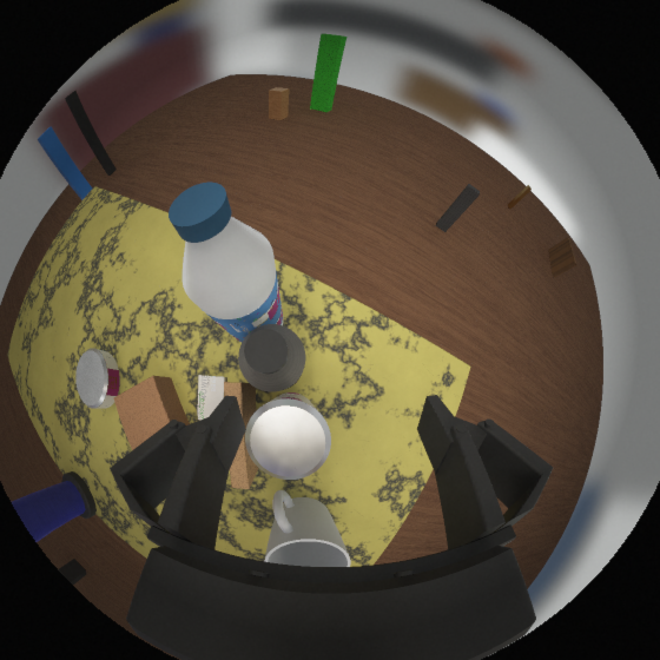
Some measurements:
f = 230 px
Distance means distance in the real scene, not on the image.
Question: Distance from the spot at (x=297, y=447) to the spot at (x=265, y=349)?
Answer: approx. 67 millimetres

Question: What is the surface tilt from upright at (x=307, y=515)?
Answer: approx. 3 deg

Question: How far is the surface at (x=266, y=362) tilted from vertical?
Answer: approx. 90 deg

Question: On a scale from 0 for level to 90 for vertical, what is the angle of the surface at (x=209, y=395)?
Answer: approx. 0 deg

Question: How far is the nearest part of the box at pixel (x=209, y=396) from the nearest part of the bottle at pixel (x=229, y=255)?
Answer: approx. 45 millimetres

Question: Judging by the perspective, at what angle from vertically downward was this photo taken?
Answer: approx. 16 deg

